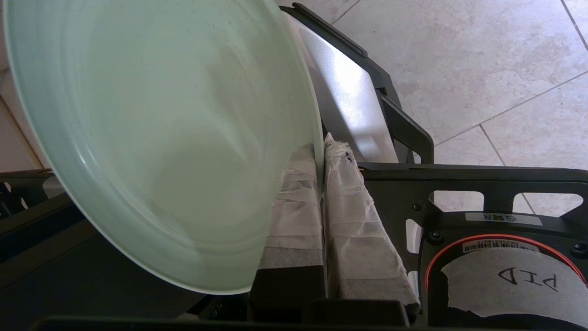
**Camera distance of the point at (354,34)? A rough figure will do.**
approx. 59 cm

**Let me know how far beyond the point at (200,189) the point at (335,13) sits along the viewing direction. A rough figure will do.**
approx. 38 cm

**How far into the scene is the point at (459,248), counting from the camera? A rough figure will do.**
approx. 20 cm

